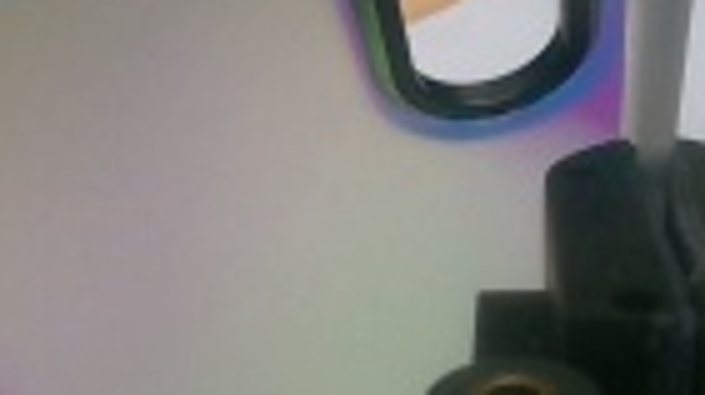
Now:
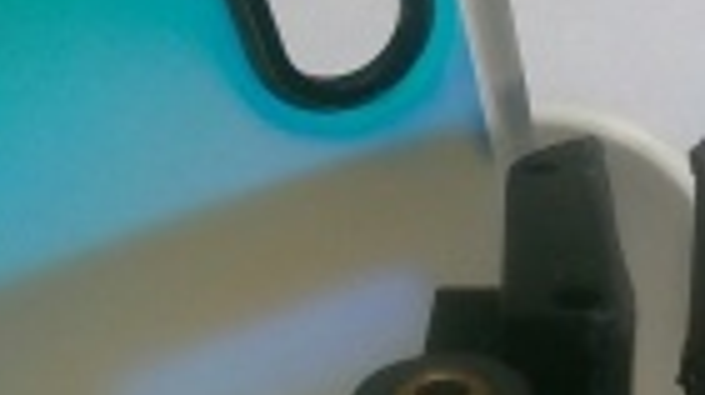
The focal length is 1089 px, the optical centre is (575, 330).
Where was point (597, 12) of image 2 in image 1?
hidden
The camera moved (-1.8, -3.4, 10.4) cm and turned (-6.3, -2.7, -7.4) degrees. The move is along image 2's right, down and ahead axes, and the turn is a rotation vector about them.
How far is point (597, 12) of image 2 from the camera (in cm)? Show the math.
In image 1: hidden, so can't triangulate
Depth by eye ≈ 24.6 cm
